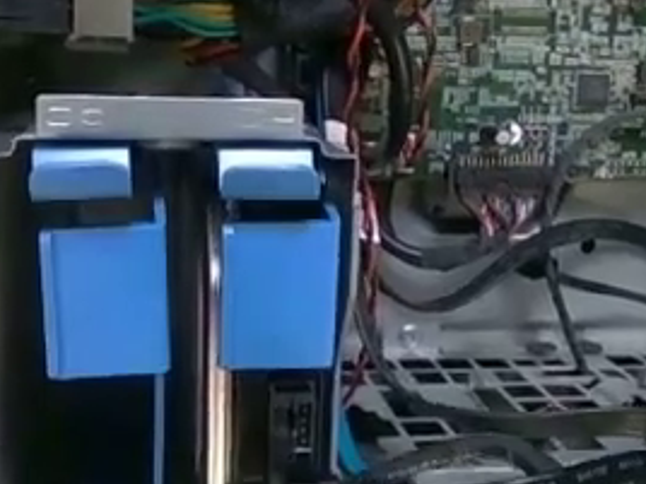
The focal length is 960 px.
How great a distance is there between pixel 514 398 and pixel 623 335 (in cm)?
8.0

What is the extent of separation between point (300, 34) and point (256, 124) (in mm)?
84

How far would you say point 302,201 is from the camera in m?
0.17

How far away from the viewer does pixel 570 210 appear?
1.095 ft

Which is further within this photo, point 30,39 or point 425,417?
point 425,417

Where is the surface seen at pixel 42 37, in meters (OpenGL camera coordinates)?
(-0.052, 0.038, -0.173)

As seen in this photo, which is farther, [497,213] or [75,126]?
[497,213]

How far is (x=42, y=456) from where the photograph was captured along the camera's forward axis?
278 mm

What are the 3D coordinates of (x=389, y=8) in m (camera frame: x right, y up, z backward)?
(0.015, 0.056, -0.229)

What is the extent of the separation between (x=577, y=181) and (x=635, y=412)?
83 mm

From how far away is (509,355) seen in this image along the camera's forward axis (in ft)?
1.07

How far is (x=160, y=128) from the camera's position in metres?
0.16

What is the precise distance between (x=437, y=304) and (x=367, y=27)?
0.411ft

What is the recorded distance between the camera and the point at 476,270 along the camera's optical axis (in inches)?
13.03

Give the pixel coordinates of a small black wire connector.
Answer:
(300,449)

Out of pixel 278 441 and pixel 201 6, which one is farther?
pixel 201 6

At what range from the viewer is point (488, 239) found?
0.31 m

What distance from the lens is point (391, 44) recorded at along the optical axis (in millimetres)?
232
